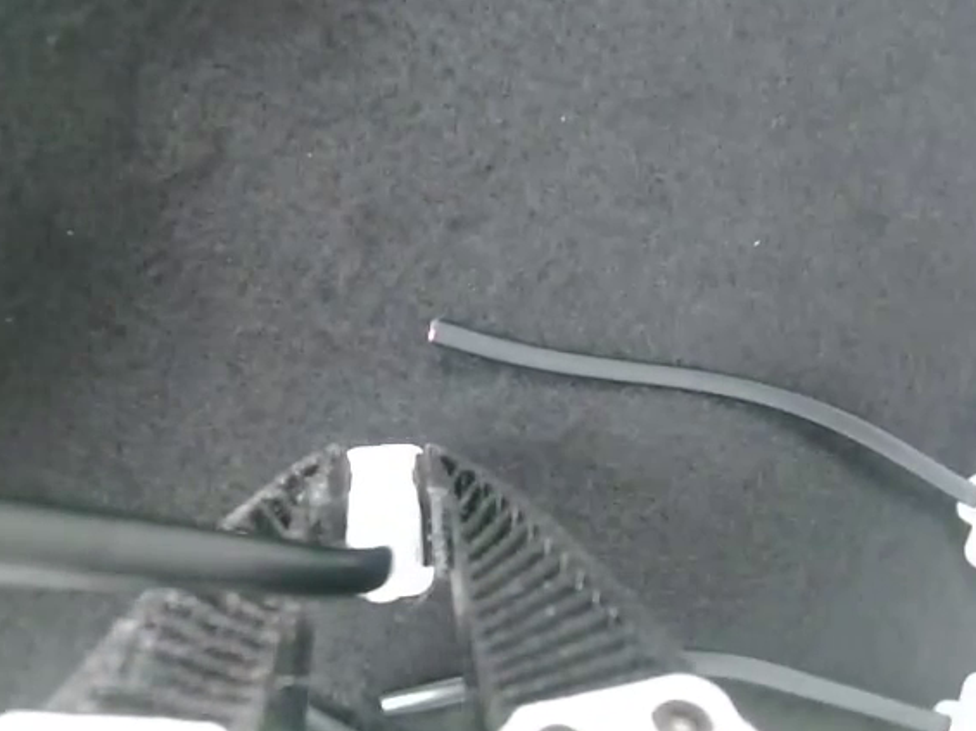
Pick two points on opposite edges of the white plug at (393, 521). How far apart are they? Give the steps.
Real size ≈ 1.1 cm
Edge pixels: (346, 527), (422, 519)
Size in pixels = √((422 − 346)² + (527 − 519)²) = 76 px
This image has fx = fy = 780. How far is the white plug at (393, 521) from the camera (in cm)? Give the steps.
Depth = focal length × real size ÷ size in pixels = 780 × 1.1 ÷ 76 = 11.3 cm
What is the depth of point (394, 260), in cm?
16.4
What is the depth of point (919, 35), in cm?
18.0
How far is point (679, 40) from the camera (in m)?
0.173
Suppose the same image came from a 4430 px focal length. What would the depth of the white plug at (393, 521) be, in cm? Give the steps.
Depth = focal length × real size ÷ size in pixels = 4430 × 1.1 ÷ 76 = 64.1 cm
